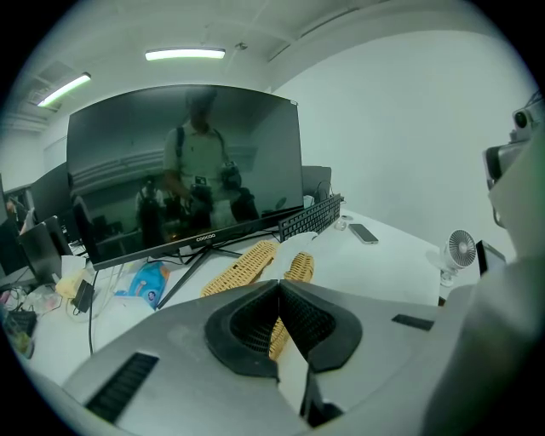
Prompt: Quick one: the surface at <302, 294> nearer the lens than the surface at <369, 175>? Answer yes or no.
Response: yes

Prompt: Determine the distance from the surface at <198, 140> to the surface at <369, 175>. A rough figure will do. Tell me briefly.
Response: Roughly 986 millimetres.

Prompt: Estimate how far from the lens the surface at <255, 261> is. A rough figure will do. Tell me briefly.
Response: About 232 millimetres from the camera.

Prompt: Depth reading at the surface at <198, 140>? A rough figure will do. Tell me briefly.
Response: 223 millimetres.

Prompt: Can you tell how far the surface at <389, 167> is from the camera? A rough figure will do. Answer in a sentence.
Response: It's roughly 664 millimetres from the lens.

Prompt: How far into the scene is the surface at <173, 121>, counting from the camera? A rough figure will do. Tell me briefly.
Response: Approximately 184 millimetres.

